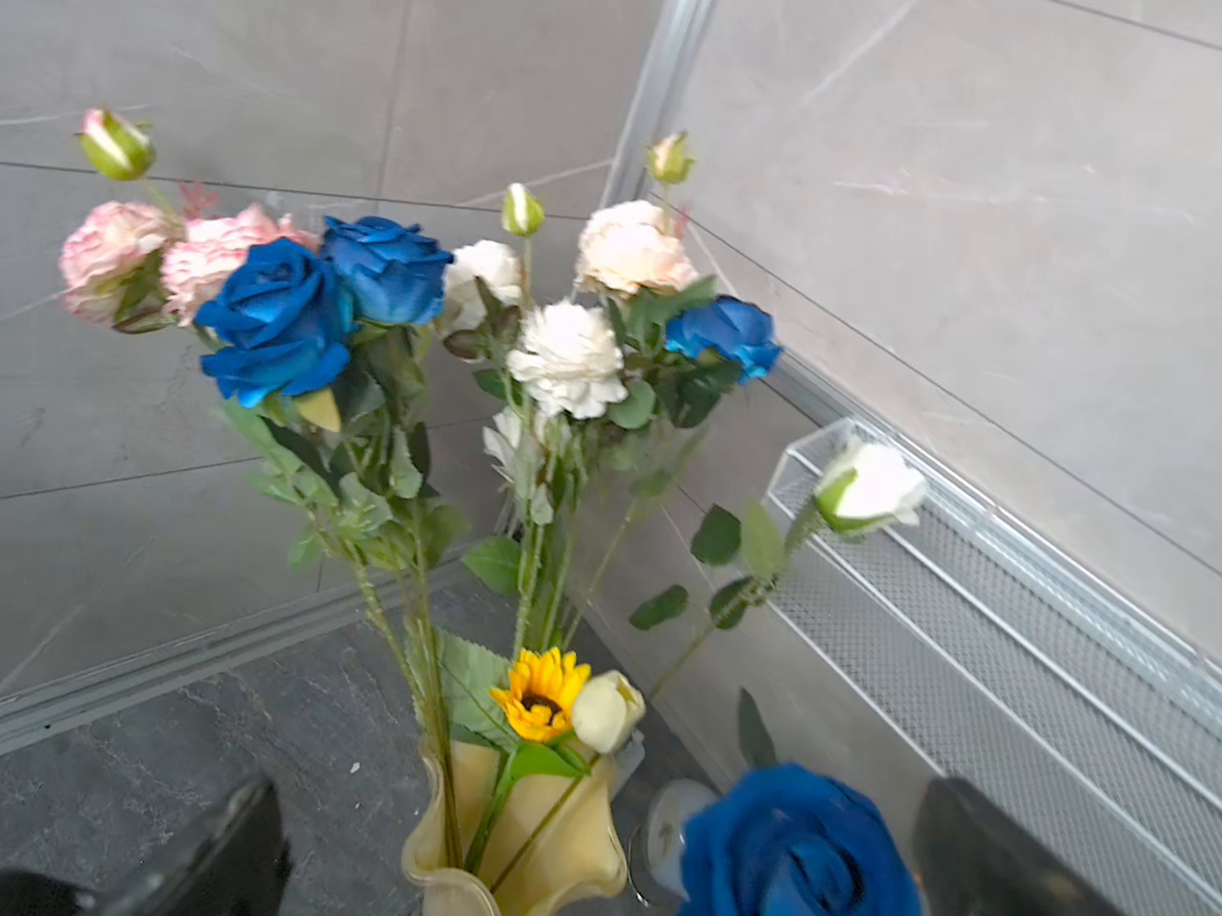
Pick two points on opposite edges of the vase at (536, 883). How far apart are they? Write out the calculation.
Real size ~ 12.7 cm
Edge pixels: (413, 881), (625, 885)
Size in pixels = sqrt((625 - 413)**2 + (885 - 881)**2) = 212 px
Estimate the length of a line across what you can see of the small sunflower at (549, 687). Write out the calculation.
Real size ~ 6.1 cm
Edge pixels: (514, 728), (576, 657)
Size in pixels = sqrt((576 - 514)**2 + (728 - 657)**2) = 94 px
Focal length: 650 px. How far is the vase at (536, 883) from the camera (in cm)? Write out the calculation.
Distance = focal length * real size / size in pixels = 650 * 12.7 / 212 = 38.9 cm
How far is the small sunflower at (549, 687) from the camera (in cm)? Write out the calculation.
Distance = focal length * real size / size in pixels = 650 * 6.1 / 94 = 42.2 cm
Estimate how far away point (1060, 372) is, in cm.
47.9
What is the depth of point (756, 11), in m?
0.610
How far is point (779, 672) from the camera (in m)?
0.695
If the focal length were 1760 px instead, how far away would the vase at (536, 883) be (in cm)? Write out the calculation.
Distance = focal length * real size / size in pixels = 1760 * 12.7 / 212 = 105.4 cm
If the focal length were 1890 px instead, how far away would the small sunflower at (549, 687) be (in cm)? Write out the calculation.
Distance = focal length * real size / size in pixels = 1890 * 6.1 / 94 = 122.6 cm
